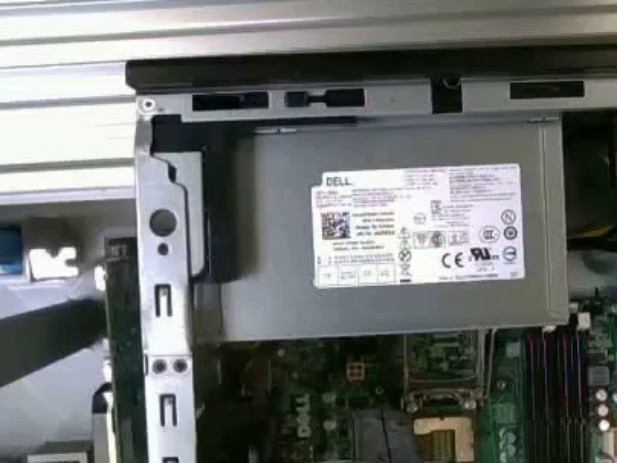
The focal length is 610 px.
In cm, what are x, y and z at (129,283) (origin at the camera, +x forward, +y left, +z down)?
(32.4, 9.5, 2.8)

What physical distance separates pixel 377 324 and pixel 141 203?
94 mm

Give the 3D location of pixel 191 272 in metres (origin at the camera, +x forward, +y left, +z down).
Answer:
(0.211, 0.040, 0.014)

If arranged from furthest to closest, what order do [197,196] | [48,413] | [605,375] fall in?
[48,413] → [605,375] → [197,196]

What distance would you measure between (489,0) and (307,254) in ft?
0.792

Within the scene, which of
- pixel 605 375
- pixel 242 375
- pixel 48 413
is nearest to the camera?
pixel 242 375

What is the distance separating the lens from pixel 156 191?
21.0 centimetres

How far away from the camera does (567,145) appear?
1.199 ft

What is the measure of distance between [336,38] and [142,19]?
122mm

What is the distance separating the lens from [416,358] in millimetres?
361

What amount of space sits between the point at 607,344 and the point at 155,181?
0.290 m

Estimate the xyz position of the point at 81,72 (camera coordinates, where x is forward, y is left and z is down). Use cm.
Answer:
(38.6, 14.2, -9.9)

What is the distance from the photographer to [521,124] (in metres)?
0.220

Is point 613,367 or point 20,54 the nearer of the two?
point 613,367

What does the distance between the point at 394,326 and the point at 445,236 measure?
1.50 inches

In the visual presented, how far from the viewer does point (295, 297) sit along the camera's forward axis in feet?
0.730

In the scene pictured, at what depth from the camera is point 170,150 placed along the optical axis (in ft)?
0.694

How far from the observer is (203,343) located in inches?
8.79

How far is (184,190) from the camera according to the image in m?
0.210

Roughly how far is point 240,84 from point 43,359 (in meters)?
0.196

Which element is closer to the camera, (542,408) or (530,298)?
(530,298)

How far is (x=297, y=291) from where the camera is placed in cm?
22.2

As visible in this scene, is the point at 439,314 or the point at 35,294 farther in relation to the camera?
the point at 35,294
